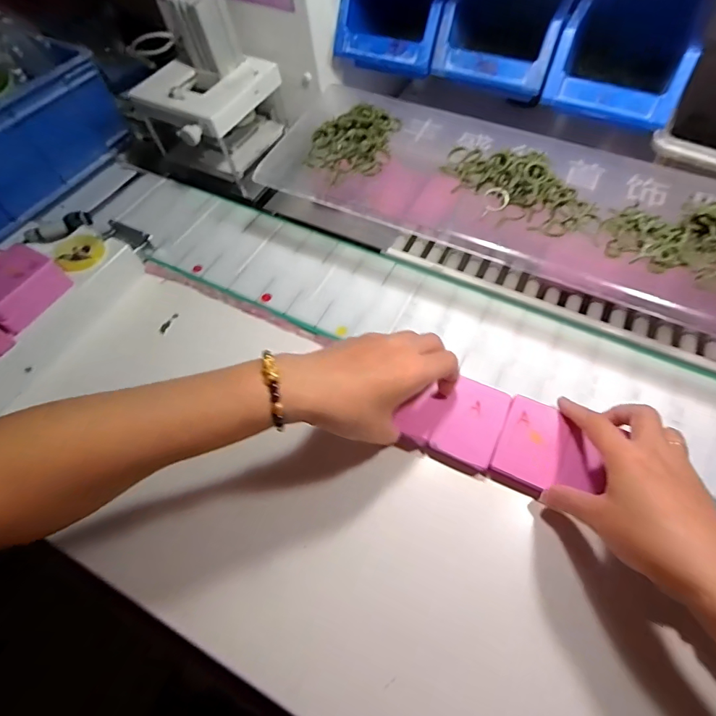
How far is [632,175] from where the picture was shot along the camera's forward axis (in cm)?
38.0

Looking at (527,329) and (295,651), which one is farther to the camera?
(527,329)

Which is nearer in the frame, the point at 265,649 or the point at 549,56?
the point at 265,649

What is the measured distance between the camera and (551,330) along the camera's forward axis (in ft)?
1.377

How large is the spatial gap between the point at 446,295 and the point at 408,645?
0.311m

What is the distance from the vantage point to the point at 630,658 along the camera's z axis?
0.313 meters

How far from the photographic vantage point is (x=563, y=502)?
319mm

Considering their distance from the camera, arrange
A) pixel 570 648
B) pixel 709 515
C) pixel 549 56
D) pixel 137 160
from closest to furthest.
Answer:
1. pixel 709 515
2. pixel 570 648
3. pixel 549 56
4. pixel 137 160

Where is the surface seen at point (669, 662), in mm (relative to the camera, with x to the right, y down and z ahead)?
(220, 212, 304)

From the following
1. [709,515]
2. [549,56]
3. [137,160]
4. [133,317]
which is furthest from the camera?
[137,160]

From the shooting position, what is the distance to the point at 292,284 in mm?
479

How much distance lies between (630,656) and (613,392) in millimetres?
199

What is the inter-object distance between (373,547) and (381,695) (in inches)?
3.82

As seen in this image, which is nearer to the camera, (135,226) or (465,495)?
(465,495)

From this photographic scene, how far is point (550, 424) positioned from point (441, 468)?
10.0 centimetres

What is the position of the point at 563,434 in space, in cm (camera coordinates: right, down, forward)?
(17.5, 6.3, 35.7)

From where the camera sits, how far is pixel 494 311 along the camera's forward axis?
439mm

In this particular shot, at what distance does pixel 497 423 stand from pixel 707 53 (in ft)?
1.602

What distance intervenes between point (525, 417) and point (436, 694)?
0.218 metres

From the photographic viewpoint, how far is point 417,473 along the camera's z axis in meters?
0.382

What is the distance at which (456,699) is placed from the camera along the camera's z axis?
0.342 metres

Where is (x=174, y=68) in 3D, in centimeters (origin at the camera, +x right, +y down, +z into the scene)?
(-22.1, -35.5, 52.6)

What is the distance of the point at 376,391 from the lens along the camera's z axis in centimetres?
30.9
